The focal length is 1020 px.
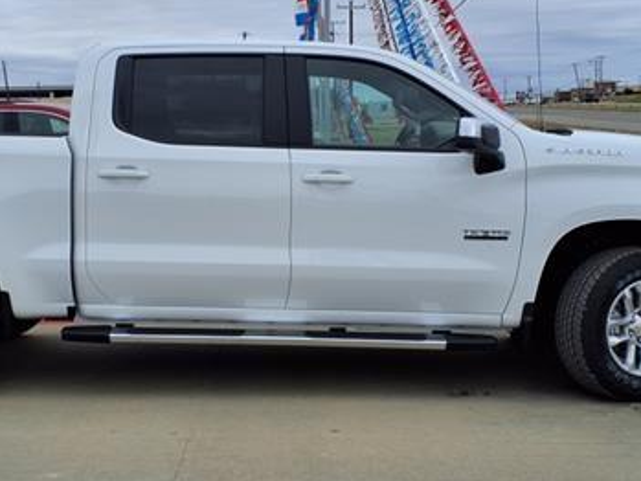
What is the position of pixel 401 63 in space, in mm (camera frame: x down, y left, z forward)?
(-1017, -461, 5918)

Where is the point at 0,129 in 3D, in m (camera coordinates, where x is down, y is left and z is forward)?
(-1.27, 3.66, 11.46)

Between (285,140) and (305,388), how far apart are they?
1.55 metres

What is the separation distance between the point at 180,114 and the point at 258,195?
26.2 inches

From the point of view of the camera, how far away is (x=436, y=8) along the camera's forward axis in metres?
16.1

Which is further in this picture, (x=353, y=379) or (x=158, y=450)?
(x=353, y=379)

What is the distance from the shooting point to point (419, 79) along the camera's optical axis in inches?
232

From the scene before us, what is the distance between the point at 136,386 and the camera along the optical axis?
6.27 meters

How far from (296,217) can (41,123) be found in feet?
22.8

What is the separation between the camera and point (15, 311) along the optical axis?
5.79m

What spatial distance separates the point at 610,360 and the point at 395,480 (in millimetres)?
1793

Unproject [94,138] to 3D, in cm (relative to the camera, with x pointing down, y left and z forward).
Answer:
(-58, 128, 573)

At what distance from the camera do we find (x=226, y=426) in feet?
17.9

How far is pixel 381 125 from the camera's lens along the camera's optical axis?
6.08m

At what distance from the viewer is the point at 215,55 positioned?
5.92m

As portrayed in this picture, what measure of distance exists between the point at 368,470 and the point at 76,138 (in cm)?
250

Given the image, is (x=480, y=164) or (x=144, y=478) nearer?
(x=144, y=478)

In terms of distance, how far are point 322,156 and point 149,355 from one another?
7.40ft

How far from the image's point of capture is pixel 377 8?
22710 millimetres

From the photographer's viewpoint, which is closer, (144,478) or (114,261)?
(144,478)

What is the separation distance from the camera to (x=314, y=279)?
578 centimetres
